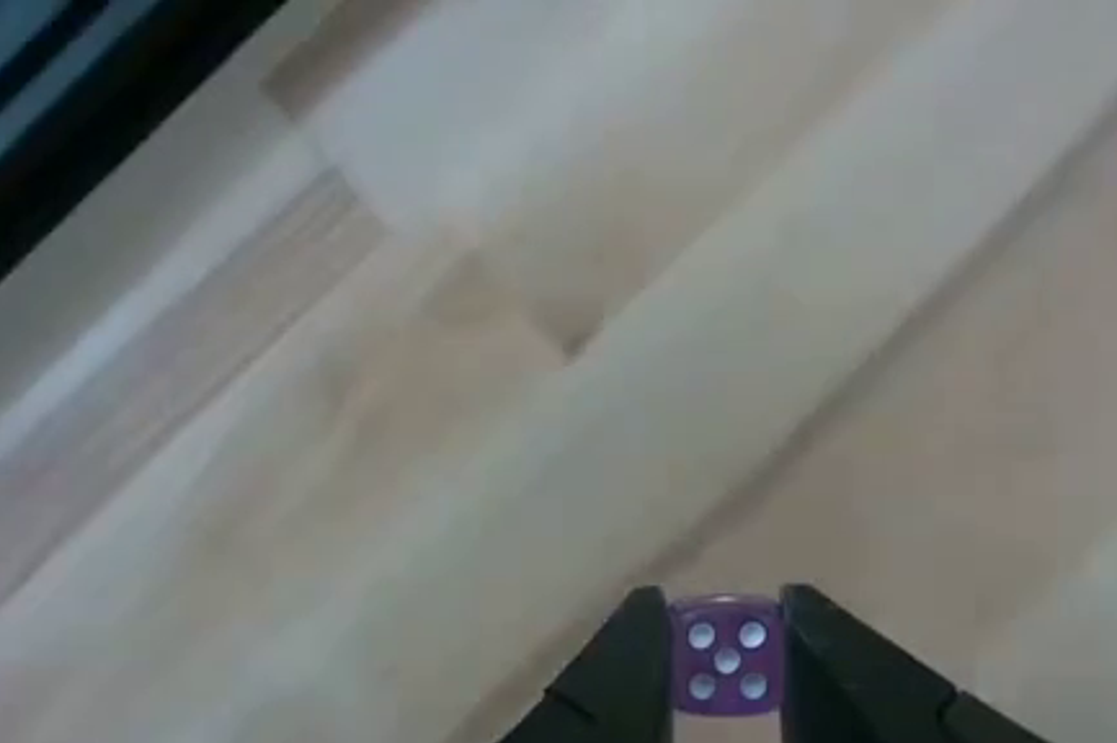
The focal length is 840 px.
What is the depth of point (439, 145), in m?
0.161
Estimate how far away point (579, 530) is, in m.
0.152
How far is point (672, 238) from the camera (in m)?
0.154
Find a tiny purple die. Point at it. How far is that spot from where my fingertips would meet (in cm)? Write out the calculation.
Where the fingertips would meet: at (729, 618), depth ≈ 11.0 cm
Tiny purple die: at (728, 628), depth ≈ 9.6 cm
Ahead = object depth − fingertip depth = 9.6 − 11.0 = -1.4 cm
Right of the fingertips ≈ -0.1 cm
Down from the fingertips ≈ -0.1 cm
Straight-line distance = √(ahead² + right² + down²) = √((-1.4)² + (-0.1)² + (-0.1)²) = 1.4 cm
